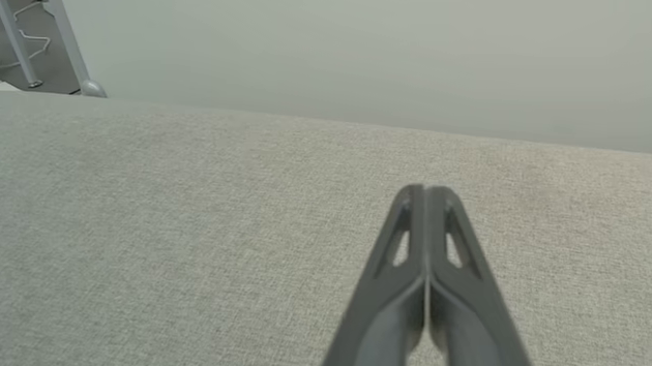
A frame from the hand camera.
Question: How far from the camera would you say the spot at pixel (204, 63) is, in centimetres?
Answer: 73.1

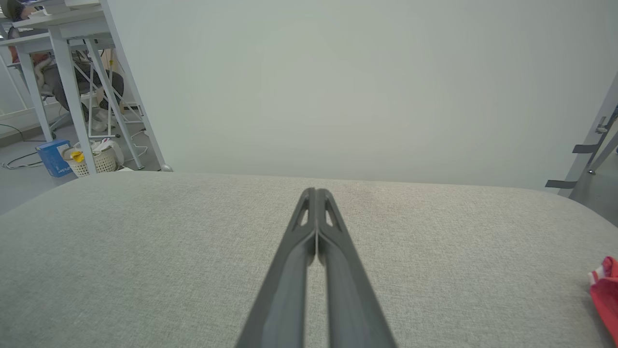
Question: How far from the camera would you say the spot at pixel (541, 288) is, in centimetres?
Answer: 22.0

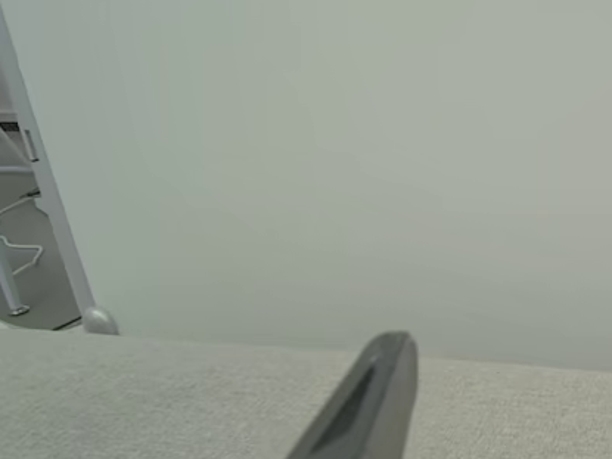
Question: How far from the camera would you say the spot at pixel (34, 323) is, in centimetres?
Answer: 149.8

